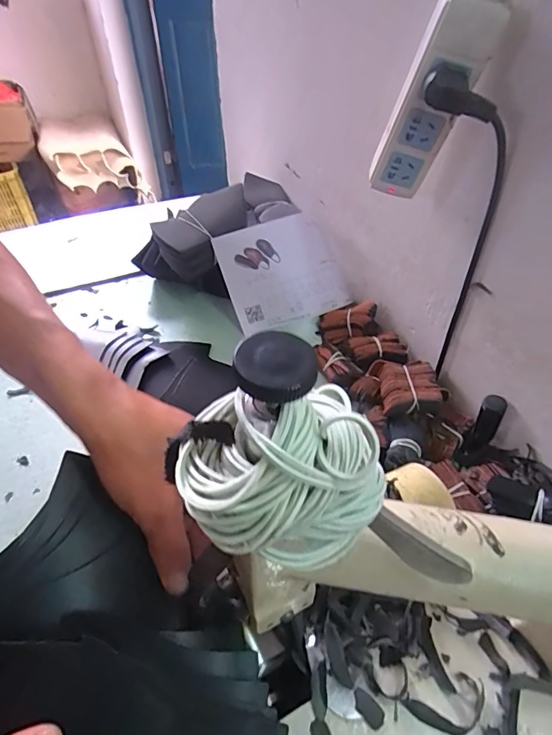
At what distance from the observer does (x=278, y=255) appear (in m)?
0.621

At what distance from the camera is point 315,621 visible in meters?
0.270

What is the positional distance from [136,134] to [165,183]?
25.3 cm

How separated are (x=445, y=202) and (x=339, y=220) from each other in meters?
0.202

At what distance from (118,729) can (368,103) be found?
62.9 centimetres

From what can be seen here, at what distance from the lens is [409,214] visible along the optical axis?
0.507 meters

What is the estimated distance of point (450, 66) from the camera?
356 millimetres

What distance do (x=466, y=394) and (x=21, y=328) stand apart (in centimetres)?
46.3

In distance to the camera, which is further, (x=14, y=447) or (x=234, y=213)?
(x=234, y=213)

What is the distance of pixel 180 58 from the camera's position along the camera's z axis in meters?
1.710

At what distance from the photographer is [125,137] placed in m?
1.957

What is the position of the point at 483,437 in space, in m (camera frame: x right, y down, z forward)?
(0.230, 0.078, 0.491)

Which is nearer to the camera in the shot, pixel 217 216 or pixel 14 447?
pixel 14 447

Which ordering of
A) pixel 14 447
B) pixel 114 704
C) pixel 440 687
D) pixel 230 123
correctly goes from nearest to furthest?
pixel 114 704
pixel 440 687
pixel 14 447
pixel 230 123

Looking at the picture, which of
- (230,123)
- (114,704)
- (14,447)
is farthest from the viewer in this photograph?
(230,123)

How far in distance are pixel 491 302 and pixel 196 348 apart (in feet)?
1.237

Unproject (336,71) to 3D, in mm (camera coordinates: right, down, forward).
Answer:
(80, -391, 583)

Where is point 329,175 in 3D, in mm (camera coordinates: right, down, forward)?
(78, -283, 652)

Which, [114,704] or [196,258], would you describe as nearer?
[114,704]

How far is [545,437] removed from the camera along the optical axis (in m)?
0.442

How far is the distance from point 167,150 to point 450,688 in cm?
220.5

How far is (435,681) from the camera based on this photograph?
0.824 ft

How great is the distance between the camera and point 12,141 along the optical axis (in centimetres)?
185.5
